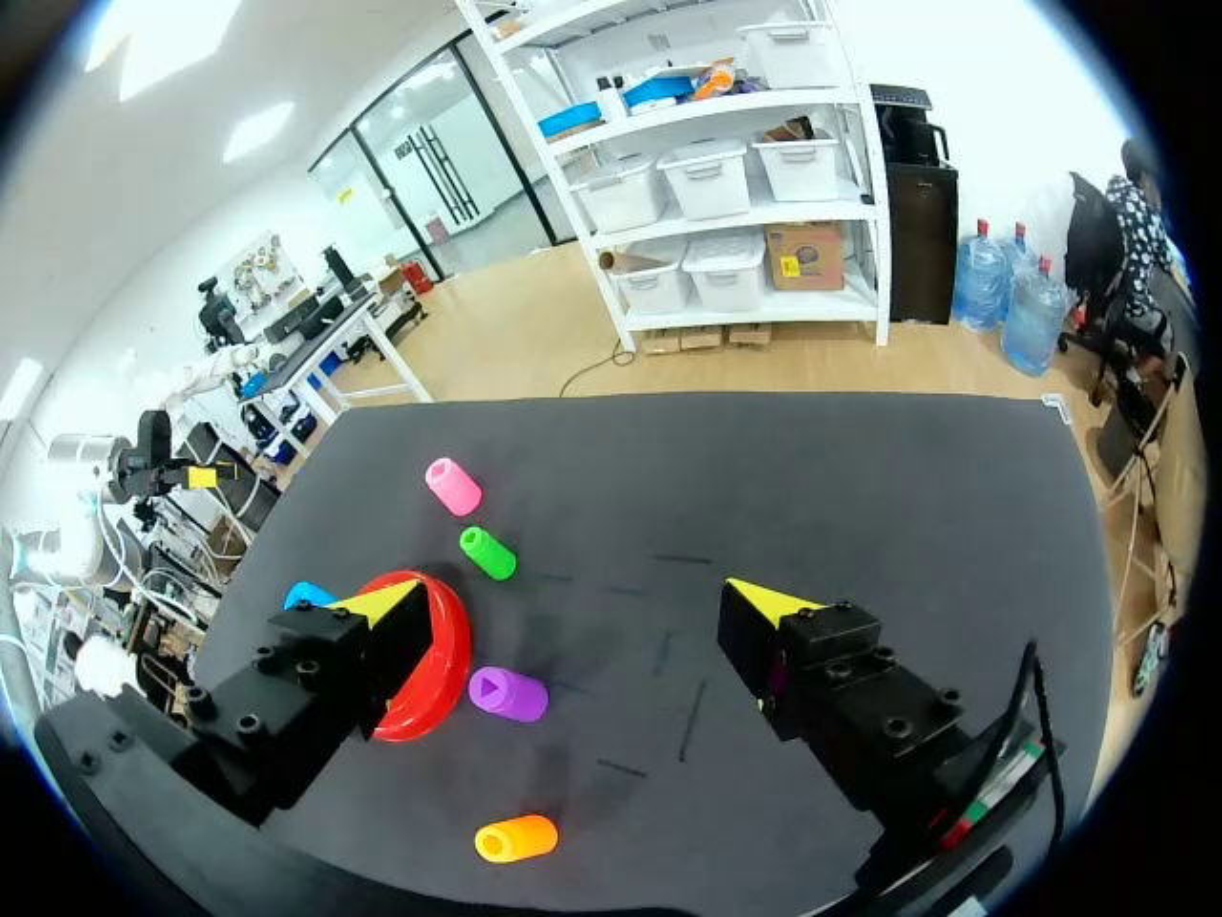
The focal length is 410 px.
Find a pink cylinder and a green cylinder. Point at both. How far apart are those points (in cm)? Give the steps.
Pink cylinder: pixel (447, 478), depth ≈ 38.3 cm
Green cylinder: pixel (493, 558), depth ≈ 31.8 cm
Gap across the image ≈ 8.6 cm
Depth gap = 38.3 − 31.8 = 6.5 cm
Straight-line distance = √(gap across the image² + depth gap²) = √(8.6² + 6.5²) = 10.8 cm
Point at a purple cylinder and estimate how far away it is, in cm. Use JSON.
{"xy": [503, 692], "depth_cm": 21.3}
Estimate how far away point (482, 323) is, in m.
2.66
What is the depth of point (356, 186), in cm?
308.9
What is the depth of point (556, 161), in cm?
117.6
